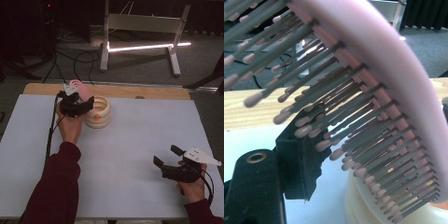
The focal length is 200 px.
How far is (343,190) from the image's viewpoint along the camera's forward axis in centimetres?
20.4

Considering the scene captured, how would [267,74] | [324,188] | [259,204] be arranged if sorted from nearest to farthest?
[259,204]
[324,188]
[267,74]

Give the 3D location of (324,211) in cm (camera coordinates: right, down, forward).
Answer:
(-1.0, 9.2, 18.9)

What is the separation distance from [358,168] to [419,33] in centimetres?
226.0

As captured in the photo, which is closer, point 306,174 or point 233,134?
point 306,174

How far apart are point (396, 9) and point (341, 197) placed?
61.31 inches

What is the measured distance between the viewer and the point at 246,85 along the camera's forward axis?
1.268 metres

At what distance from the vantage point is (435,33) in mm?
2031

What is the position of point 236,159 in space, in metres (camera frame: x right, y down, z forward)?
(-0.101, 0.049, 0.224)

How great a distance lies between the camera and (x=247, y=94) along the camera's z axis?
0.324 m

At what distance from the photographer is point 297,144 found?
0.241ft

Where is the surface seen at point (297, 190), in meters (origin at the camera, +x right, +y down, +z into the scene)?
(-0.014, 0.030, 0.079)

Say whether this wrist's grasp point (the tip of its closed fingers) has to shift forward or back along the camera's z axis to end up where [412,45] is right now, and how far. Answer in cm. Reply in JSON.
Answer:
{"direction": "forward", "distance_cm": 166.3}

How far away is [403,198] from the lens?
6.9 centimetres

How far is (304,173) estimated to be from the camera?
77mm

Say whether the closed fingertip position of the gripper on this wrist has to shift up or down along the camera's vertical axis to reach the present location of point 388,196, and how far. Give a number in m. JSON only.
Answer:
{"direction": "down", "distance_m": 0.022}

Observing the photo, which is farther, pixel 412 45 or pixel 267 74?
pixel 412 45

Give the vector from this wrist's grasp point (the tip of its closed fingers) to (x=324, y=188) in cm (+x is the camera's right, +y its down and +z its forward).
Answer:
(-3.7, 6.8, 9.4)

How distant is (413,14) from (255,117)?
6.794ft

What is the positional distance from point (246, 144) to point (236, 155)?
14 mm

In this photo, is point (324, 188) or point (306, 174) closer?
point (306, 174)

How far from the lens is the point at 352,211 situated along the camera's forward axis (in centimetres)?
15.8

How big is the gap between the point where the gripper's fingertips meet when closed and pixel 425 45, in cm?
198.0

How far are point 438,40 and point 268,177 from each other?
7.388ft

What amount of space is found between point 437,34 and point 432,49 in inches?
14.93

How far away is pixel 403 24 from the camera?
197.4cm

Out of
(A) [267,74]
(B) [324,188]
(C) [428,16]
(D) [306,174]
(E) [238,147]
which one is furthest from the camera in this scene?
(C) [428,16]
